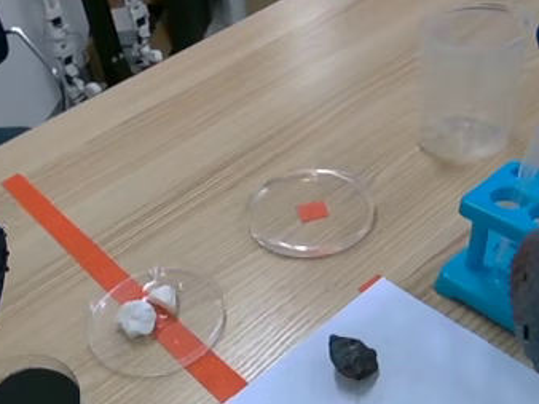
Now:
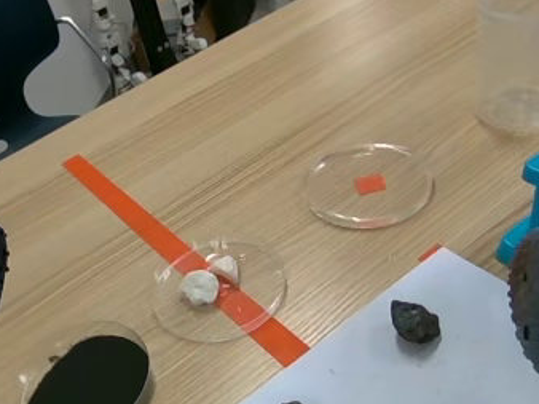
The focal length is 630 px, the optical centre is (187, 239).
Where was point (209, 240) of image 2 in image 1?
[148, 267]
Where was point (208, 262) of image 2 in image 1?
[145, 291]
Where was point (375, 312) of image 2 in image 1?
[314, 345]
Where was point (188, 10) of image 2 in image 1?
[144, 21]
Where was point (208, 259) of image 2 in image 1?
[146, 288]
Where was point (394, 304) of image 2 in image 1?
[332, 339]
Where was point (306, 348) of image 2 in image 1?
[244, 383]
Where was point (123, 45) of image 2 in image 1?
[77, 55]
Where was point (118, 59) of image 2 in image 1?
[72, 70]
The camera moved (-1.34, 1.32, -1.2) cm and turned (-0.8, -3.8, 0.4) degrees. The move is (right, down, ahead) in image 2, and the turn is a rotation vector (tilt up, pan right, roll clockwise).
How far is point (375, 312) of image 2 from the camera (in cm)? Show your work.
Match in image 1: (314, 345)
Lens distortion: small
Without the rotation = (314, 345) rotated by (0.8, 3.8, -0.4) degrees = (359, 337)
Parallax in y = 337 - 312 = 25 px
Pixels from centre = 337 - 239 = 98 px
Depth = (focal length * move down - pixels from centre * move ahead) / parallax = (630 * 1.32 - 98 * (-1.2)) / 25 = (831.6 - (-117.6)) / 25 = 949.2 / 25 = 38.0 cm
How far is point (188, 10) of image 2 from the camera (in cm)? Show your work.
Match in image 1: (144, 21)
Lens distortion: small
Without the rotation = (144, 21) rotated by (0.8, 3.8, -0.4) degrees = (184, 12)
Parallax in x = 184 - 188 = -4 px, too small to triangulate
Depth ≈ 212.7 cm
